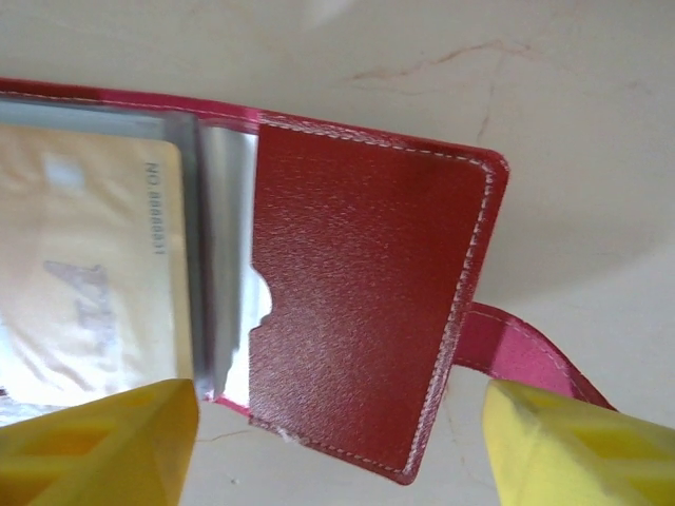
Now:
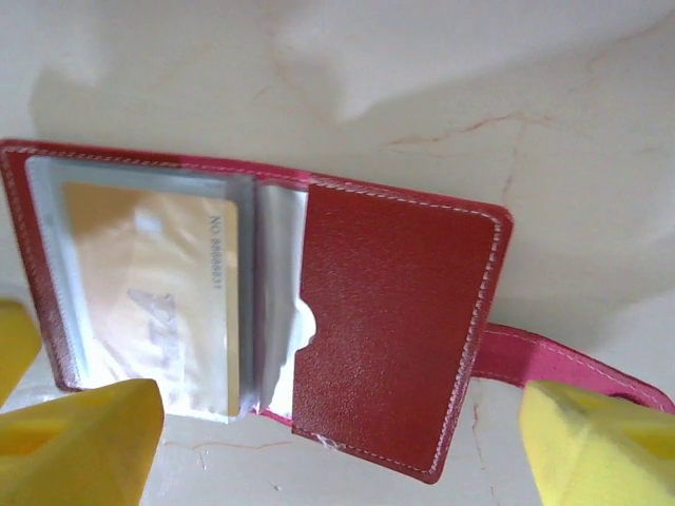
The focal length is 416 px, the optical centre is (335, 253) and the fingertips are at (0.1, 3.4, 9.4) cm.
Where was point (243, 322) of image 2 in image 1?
[192, 296]
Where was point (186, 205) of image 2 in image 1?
[112, 149]
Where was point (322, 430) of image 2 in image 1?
[282, 422]
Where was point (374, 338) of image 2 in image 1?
[340, 316]
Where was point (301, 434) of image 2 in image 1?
[259, 426]
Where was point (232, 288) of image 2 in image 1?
[178, 254]
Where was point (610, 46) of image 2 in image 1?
out of view
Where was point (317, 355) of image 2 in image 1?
[274, 336]
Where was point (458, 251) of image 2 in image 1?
[439, 208]
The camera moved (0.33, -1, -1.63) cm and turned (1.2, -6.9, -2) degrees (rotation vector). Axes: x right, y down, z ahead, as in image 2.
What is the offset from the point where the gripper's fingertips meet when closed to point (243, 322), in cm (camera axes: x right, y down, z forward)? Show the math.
Same point in image 1: (192, 296)
Lens distortion: small
Without the rotation = (192, 296) rotated by (-1.2, 6.9, 2) degrees = (244, 299)
Parallax in y = 299 - 322 = -23 px
Pixels from centre = 299 - 253 = 46 px
Depth = (focal length · move down - pixels from centre · move ahead) / parallax = (416 · (-1) - 46 · (-1.63)) / (-23) = (-416 - (-74.98)) / (-23) = -341.02 / (-23) = 14.8 cm
Right of the camera = (x - centre x) · depth / focal length = (243 - 335) · 14.8 / 416 = -3.3 cm
Down from the camera = (y - centre y) · depth / focal length = (322 - 253) · 14.8 / 416 = 2.5 cm
From the fingertips = (right, down, depth) - fingertips = (-3.3, 2.5, 14.8) - (0.1, 3.4, 9.4) = (-3.4, -0.9, 5.4) cm
Is that point where the fingertips would close? no
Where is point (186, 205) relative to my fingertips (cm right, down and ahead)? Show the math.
Same point in image 1: (112, 149)
Lens distortion: small
Without the rotation = (112, 149) rotated by (-1.2, 6.9, 2) degrees = (177, 157)
Parallax in y = 157 - 205 = -48 px
Pixels from centre = 157 - 253 = -96 px
Depth = (focal length · move down - pixels from centre · move ahead) / parallax = (416 · (-1) - (-96) · (-1.63)) / (-48) = (-416 - 156.48) / (-48) = -572.48 / (-48) = 11.9 cm
Right of the camera = (x - centre x) · depth / focal length = (186 - 335) · 11.9 / 416 = -4.3 cm
Down from the camera = (y - centre y) · depth / focal length = (205 - 253) · 11.9 / 416 = -1.4 cm
From the fingertips = (right, down, depth) - fingertips = (-4.3, -1.4, 11.9) - (0.1, 3.4, 9.4) = (-4.4, -4.8, 2.5) cm
Is that point where the fingertips would close? no
